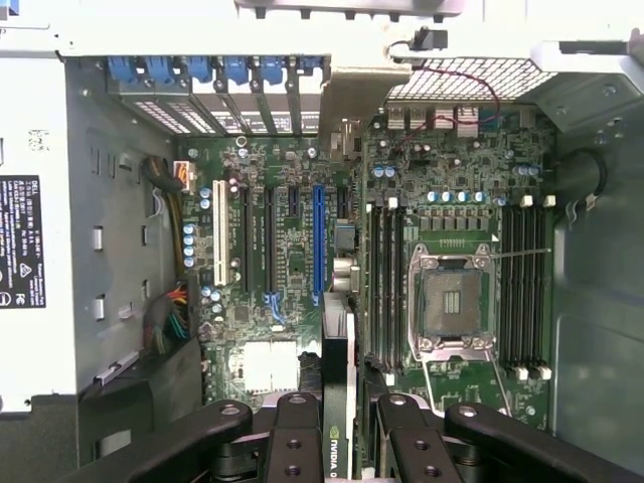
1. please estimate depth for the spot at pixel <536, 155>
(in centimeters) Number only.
34.3
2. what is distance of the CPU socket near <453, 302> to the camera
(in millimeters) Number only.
343
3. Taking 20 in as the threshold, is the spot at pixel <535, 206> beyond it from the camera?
no
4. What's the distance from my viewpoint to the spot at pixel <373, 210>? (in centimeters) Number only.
33.5
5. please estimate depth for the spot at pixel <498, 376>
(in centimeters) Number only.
32.3
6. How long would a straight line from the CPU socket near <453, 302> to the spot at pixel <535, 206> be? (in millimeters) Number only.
107
